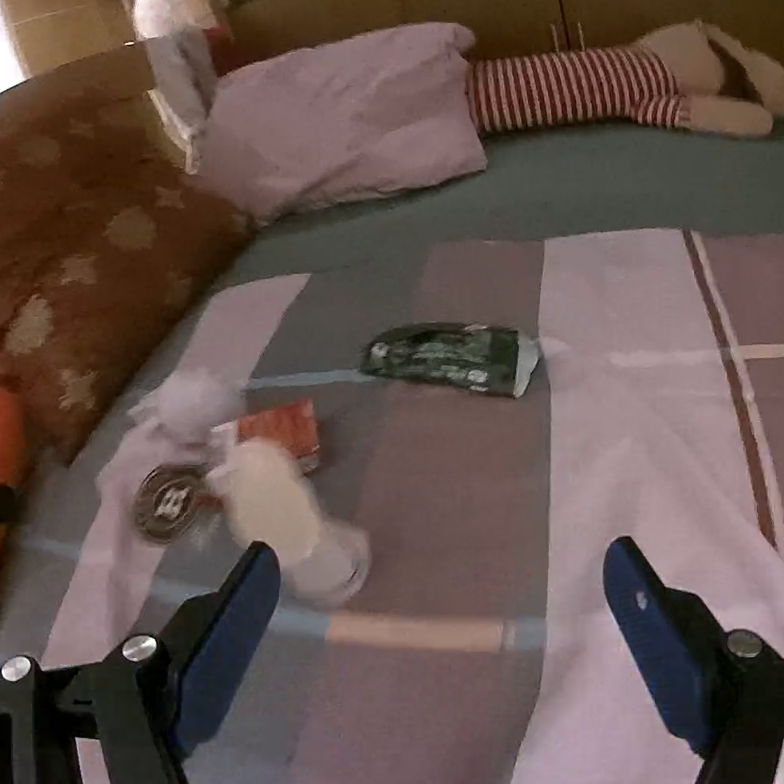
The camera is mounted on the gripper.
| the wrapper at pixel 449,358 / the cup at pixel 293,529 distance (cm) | 18.6 |
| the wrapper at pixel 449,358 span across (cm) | 4.7 |
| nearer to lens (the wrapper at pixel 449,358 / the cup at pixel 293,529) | cup |
